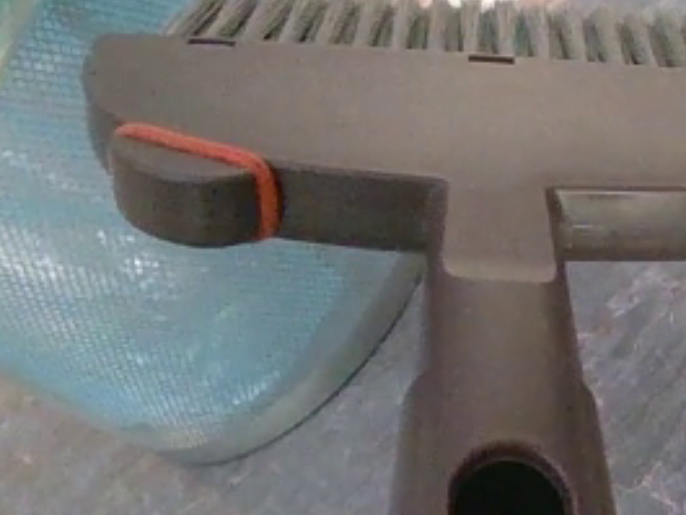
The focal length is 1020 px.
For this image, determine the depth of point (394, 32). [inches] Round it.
Point (394, 32) sits about 8 inches away.
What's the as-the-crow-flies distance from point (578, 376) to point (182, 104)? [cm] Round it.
I get 9 centimetres.
